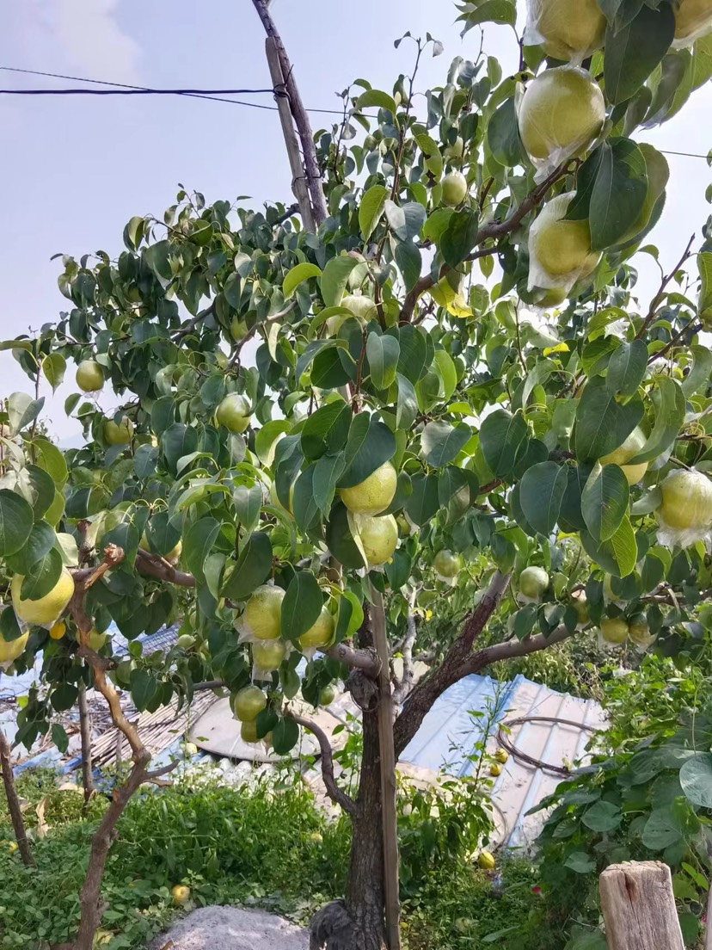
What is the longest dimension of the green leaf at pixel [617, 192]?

0.3 ft.

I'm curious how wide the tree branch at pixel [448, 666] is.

0.2 ft.

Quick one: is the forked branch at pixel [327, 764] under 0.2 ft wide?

Yes.

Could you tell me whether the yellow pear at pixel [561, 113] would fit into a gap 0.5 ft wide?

Yes.

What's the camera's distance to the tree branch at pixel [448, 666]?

6.0 ft.

